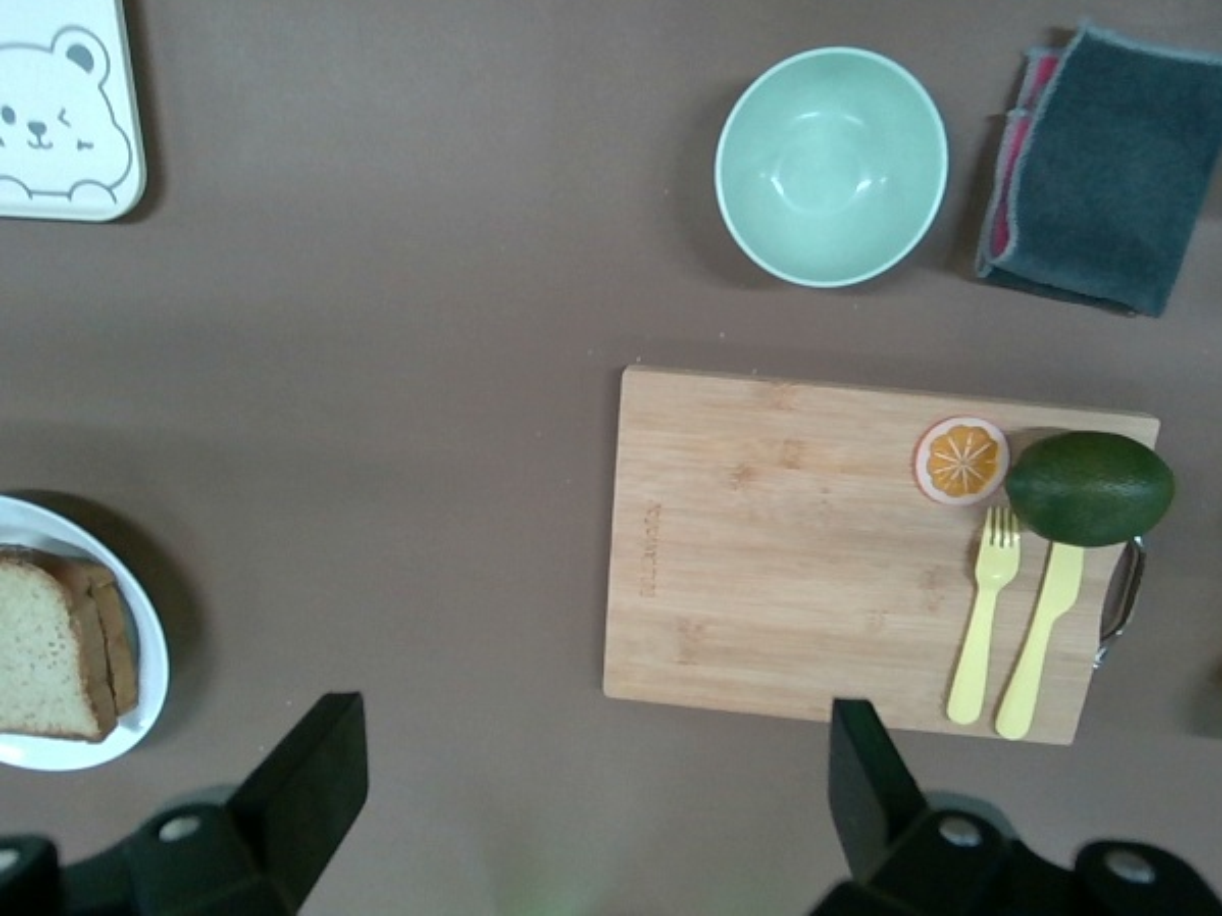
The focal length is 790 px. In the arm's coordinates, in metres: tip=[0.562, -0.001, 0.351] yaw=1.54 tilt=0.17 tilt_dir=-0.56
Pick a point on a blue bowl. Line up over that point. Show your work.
Blue bowl: at (831, 151)
Going straight down, the gripper lands at: (681, 383)
Offset right in the image ≈ 0.087 m
Offset up in the image ≈ 0.137 m
Image right, in the arm's axes = (cos(yaw), sin(yaw)) = (cos(1.54), sin(1.54)) = (0.031, 1.000)
Image up, in the arm's axes = (-sin(yaw), cos(yaw)) = (-1.000, 0.031)
Move = offset right × image right + offset up × image up = 0.087 × (0.031, 1.000) + 0.137 × (-1.000, 0.031) = (-0.134, 0.091) m
Goal = tip + move = (0.562, -0.001) + (-0.134, 0.091) = (0.428, 0.090) m
Distance to move = √((-0.134)² + 0.091²) = 0.162 m
Lined up already (within 0.02 m)? 0.162 ≥ 0.02, so no
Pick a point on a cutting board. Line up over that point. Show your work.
Cutting board: at (786, 574)
Going straight down, the gripper lands at: (681, 383)
Offset right in the image ≈ 0.069 m
Offset up in the image ≈ -0.130 m
Image right, in the arm's axes = (cos(yaw), sin(yaw)) = (cos(1.54), sin(1.54)) = (0.031, 1.000)
Image up, in the arm's axes = (-sin(yaw), cos(yaw)) = (-1.000, 0.031)
Move = offset right × image right + offset up × image up = 0.069 × (0.031, 1.000) + (-0.130) × (-1.000, 0.031) = (0.132, 0.065) m
Goal = tip + move = (0.562, -0.001) + (0.132, 0.065) = (0.694, 0.064) m
Distance to move = √(0.132² + 0.065²) = 0.147 m
Lined up already (within 0.02 m)? 0.147 ≥ 0.02, so no
